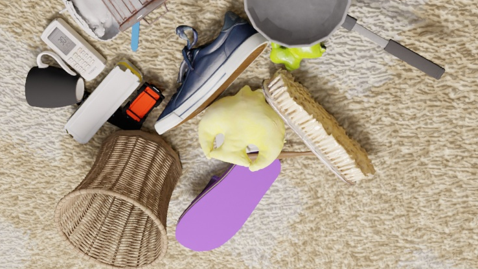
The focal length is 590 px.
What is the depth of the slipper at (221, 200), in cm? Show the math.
Opposite edges: (276, 159), (199, 251)
Real size across the line of sight ≈ 24.8 cm
Size in pixels = √((276 - 199)² + (251 - 159)²) = 120 px
Depth = focal length · real size / size in pixels = 590 · 24.8 / 120 = 121.9 cm
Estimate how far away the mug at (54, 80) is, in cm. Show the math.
Opposite edges: (24, 83), (84, 83)
Real size across the line of sight ≈ 12.1 cm
Size in pixels = 84 - 24 = 60 px
Depth = focal length · real size / size in pixels = 590 · 12.1 / 60 = 119.0 cm
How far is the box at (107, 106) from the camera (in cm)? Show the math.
Opposite edges: (134, 66), (72, 137)
Real size across the line of sight ≈ 19.2 cm
Size in pixels = √((134 - 72)² + (137 - 66)²) = 94 px
Depth = focal length · real size / size in pixels = 590 · 19.2 / 94 = 120.5 cm
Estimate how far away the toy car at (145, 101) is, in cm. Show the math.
Opposite edges: (157, 87), (129, 119)
Real size across the line of sight ≈ 8.5 cm
Size in pixels = √((157 - 129)² + (119 - 87)²) = 43 px
Depth = focal length · real size / size in pixels = 590 · 8.5 / 43 = 116.6 cm
